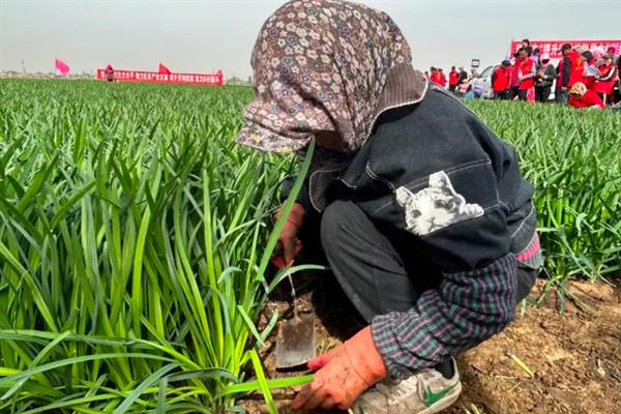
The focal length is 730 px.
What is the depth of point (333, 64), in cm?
145.4
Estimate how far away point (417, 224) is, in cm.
147.3
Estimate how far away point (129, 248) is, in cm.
143.5
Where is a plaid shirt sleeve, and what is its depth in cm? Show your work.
Location: (448, 318)
Endpoints: (382, 357), (514, 278)
Size in the image = √((514 − 382)² + (357 − 278)²) = 154 px
Physical size ≈ 32.0 cm
Distance from the camera = focal length × physical size ÷ size in the image = 730 × 32.0 ÷ 154 = 151.7 cm
